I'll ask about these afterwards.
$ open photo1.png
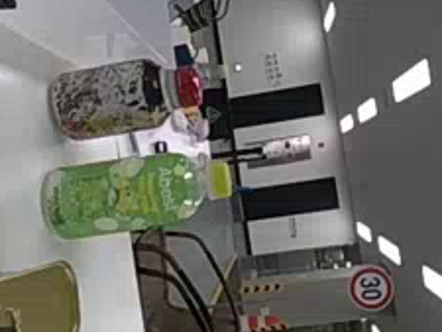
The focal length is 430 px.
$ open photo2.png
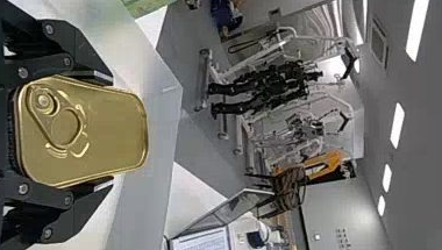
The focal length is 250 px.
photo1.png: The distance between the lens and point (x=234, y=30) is 8.8 metres.
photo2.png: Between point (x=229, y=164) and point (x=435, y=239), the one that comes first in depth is point (x=229, y=164).
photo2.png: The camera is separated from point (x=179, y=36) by 3.1 metres.
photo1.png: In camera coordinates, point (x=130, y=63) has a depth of 0.4 metres.
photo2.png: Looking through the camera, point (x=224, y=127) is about 3.4 metres away.
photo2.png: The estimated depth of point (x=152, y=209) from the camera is 0.3 metres.
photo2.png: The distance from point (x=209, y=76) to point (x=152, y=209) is 3.1 metres.
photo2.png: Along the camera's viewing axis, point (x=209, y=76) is 3.3 metres out.
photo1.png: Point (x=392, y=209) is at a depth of 5.9 metres.
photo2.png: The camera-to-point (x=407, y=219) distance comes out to 5.1 metres.
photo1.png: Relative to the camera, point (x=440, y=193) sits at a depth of 4.3 metres.
